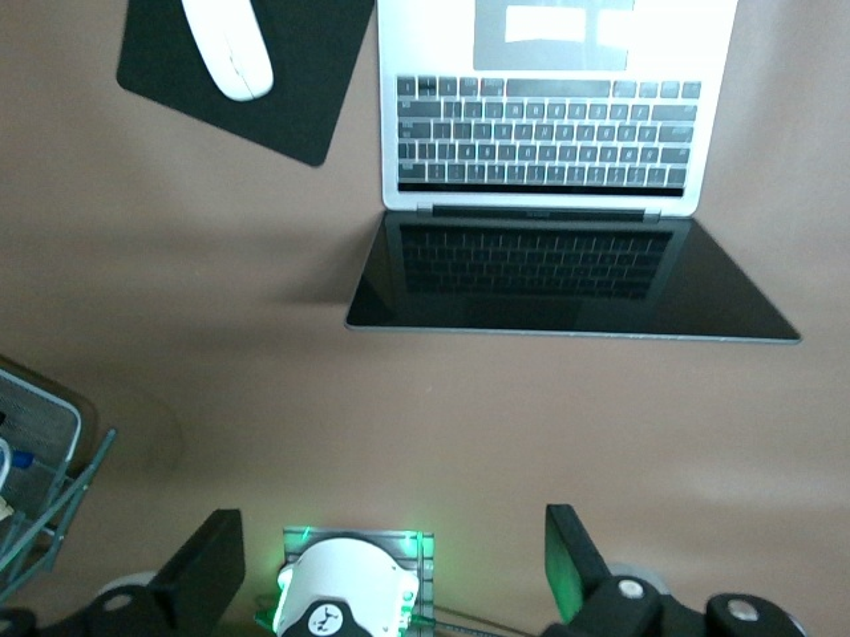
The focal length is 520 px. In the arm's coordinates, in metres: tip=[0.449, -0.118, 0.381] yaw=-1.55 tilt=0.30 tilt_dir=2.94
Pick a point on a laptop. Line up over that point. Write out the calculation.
Laptop: at (547, 125)
Spot straight below the gripper: (434, 294)
Offset right in the picture ≈ 0.097 m
Offset up in the picture ≈ 0.112 m
Picture right, in the arm's axes = (cos(yaw), sin(yaw)) = (cos(-1.55), sin(-1.55)) = (0.021, -1.000)
Picture up, in the arm's axes = (-sin(yaw), cos(yaw)) = (1.000, 0.021)
Move = offset right · picture right + offset up · picture up = 0.097 · (0.021, -1.000) + 0.112 · (1.000, 0.021) = (0.114, -0.095) m
Goal = tip + move = (0.449, -0.118) + (0.114, -0.095) = (0.563, -0.213) m
Distance to move = √(0.114² + (-0.095)²) = 0.148 m
Lined up before the move (within 0.02 m)? 0.148 ≥ 0.02, so no
